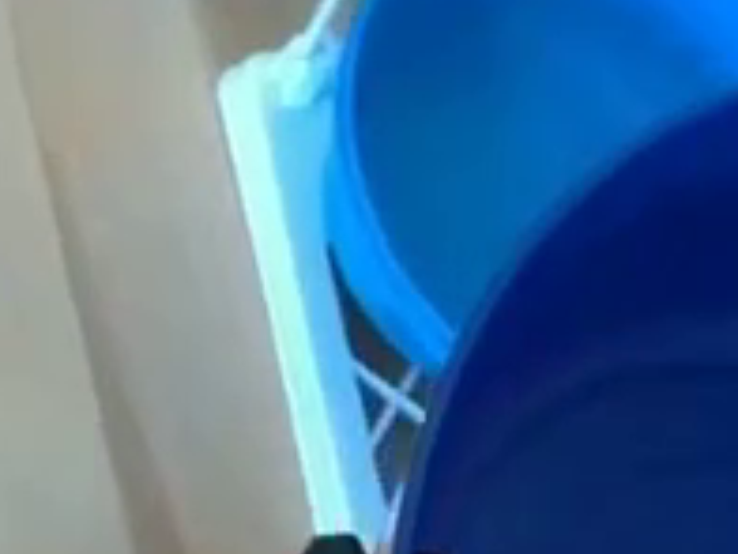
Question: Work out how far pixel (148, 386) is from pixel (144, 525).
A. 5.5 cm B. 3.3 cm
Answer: B

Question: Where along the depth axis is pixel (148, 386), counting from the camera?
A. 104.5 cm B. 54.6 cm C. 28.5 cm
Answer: C

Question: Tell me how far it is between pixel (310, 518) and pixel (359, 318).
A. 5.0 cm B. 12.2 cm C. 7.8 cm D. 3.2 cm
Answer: A

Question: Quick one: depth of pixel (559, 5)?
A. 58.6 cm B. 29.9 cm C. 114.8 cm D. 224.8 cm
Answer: B

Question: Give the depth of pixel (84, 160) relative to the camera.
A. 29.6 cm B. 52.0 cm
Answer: A

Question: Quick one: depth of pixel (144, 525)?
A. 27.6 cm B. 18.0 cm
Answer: A

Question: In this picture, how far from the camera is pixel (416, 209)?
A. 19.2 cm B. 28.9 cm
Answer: B

